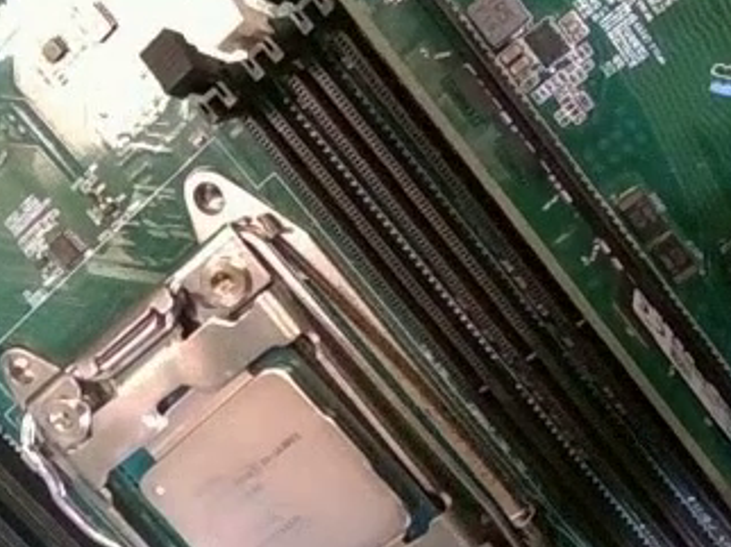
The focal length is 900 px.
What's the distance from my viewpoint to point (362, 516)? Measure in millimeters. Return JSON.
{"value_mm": 161}

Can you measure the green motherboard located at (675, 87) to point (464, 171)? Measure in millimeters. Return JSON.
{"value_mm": 34}

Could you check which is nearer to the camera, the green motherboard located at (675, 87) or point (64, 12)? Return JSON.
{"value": "green motherboard located at (675, 87)"}

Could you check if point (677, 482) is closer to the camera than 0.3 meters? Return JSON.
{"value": true}

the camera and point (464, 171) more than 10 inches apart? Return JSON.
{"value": false}

